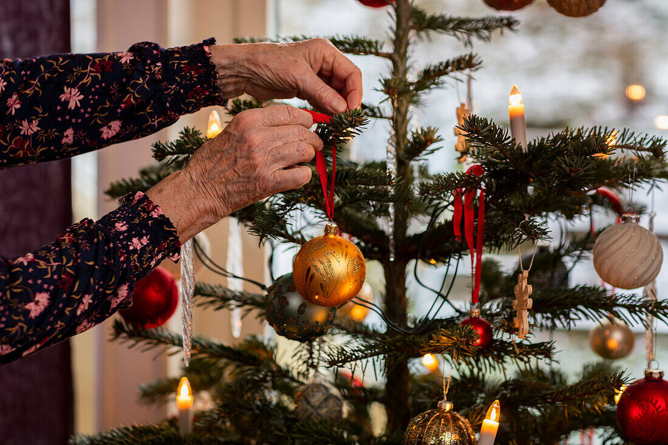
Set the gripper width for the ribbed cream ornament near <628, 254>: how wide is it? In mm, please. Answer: Best guess: 75 millimeters.
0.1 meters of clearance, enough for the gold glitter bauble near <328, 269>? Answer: Yep
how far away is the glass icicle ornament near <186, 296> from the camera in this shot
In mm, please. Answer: 997 millimeters, roughly.
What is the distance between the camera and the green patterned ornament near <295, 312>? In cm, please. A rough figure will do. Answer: The camera is 95 centimeters from the green patterned ornament near <295, 312>.
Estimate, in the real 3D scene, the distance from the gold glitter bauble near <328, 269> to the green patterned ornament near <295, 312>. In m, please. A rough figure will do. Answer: Roughly 0.11 meters.
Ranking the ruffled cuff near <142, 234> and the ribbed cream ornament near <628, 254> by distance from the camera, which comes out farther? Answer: The ribbed cream ornament, I'd say.
